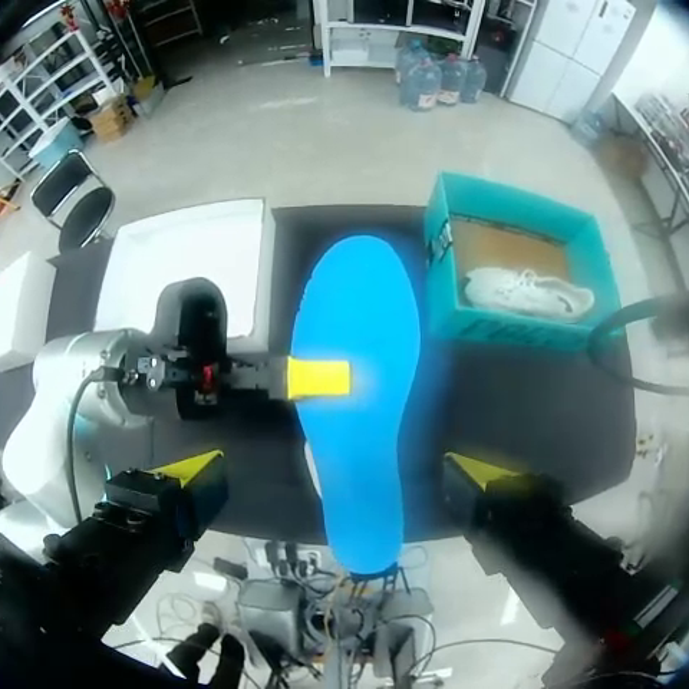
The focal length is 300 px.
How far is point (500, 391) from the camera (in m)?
0.541
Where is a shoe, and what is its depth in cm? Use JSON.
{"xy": [493, 287], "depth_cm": 51.0}
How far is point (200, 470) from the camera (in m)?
0.089
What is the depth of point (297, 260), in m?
0.608
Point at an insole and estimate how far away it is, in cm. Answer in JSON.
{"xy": [358, 307], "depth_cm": 20.5}
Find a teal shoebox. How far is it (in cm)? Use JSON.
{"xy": [483, 223], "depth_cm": 60.2}
